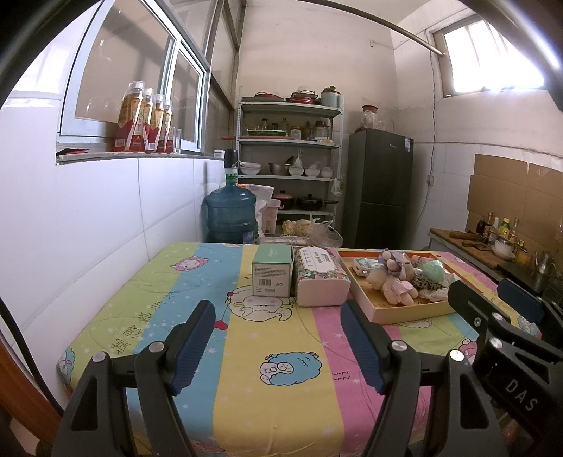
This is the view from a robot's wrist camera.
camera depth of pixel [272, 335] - 0.28m
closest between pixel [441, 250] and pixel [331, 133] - pixel [441, 250]
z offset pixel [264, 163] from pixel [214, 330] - 1.91m
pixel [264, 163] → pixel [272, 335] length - 2.16m
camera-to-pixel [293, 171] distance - 1.96m
